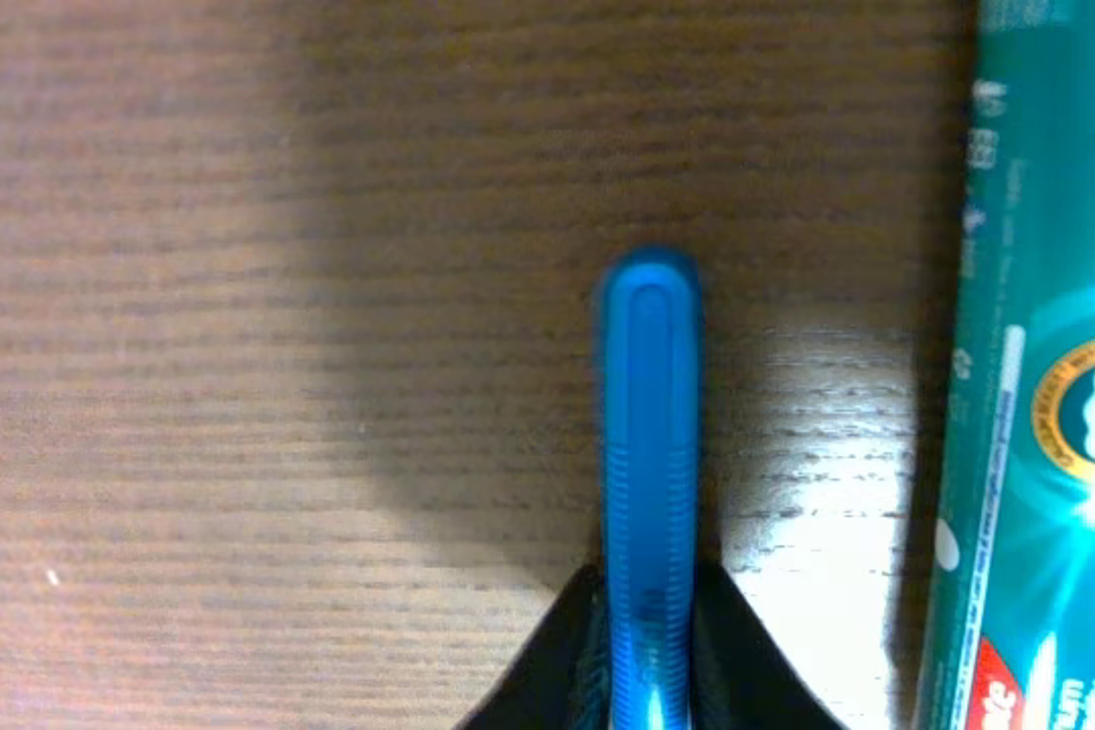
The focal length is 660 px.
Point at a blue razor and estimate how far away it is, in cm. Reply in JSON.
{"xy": [653, 286], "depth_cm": 7.0}
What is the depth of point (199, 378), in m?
0.087
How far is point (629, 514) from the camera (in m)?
0.078
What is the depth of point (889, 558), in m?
0.090
